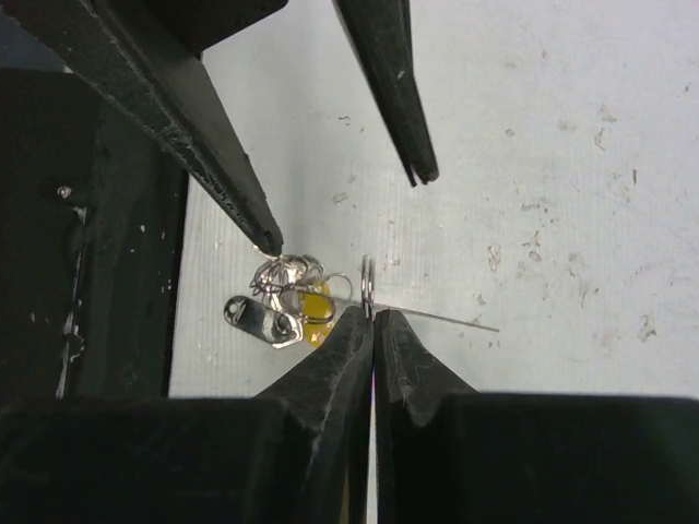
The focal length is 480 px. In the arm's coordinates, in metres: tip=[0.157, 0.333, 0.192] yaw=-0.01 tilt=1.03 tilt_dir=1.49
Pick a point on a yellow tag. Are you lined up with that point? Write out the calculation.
Yellow tag: pixel (316, 306)
Where the gripper would land if lowered straight down: (344, 327)
Error right in the picture ≈ -0.020 m
Error up in the picture ≈ 0.015 m
Picture right, in the arm's axes = (cos(yaw), sin(yaw)) = (cos(-0.01), sin(-0.01)) = (1.000, -0.010)
Picture up, in the arm's axes = (-sin(yaw), cos(yaw)) = (0.010, 1.000)
Move = error right × picture right + error up × picture up = -0.020 × (1.000, -0.010) + 0.015 × (0.010, 1.000) = (-0.020, 0.015) m
Target = tip + move = (0.157, 0.333) + (-0.020, 0.015) = (0.137, 0.348) m
Length of the move = √((-0.020)² + 0.015²) = 0.025 m
Lined up (within 0.02 m)? 0.025 ≥ 0.02, so no
